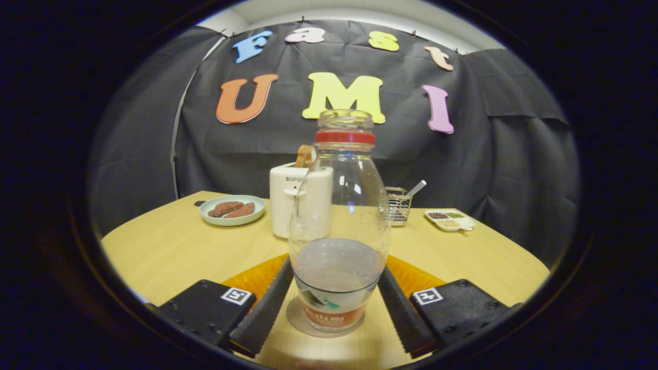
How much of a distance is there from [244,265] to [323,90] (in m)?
0.747

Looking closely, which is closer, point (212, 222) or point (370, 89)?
point (212, 222)

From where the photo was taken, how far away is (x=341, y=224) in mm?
85

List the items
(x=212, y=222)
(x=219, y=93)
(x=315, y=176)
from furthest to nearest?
(x=219, y=93) → (x=212, y=222) → (x=315, y=176)

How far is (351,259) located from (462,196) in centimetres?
90.3

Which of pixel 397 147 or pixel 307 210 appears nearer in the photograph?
pixel 307 210

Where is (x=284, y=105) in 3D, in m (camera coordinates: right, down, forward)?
(-0.211, -0.418, 0.607)

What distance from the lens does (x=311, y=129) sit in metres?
0.626

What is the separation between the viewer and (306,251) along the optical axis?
90mm

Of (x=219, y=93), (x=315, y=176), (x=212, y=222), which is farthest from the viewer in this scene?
(x=219, y=93)

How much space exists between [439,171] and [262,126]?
32.07 inches

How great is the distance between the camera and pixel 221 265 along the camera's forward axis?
211 millimetres

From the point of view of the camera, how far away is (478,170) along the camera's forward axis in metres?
0.666

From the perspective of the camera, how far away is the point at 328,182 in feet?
0.285

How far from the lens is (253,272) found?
100mm

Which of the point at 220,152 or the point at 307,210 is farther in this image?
the point at 220,152

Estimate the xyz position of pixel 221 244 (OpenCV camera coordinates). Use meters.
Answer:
(-0.230, 0.125, 0.274)

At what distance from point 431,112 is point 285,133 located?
0.670m

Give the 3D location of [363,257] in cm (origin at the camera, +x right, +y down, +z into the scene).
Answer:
(1.6, 4.3, 8.7)

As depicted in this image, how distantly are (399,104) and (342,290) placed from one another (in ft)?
2.568

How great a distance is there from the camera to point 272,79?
22.87 inches

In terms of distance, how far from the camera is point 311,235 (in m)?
0.089

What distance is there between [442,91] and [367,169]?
0.938 m
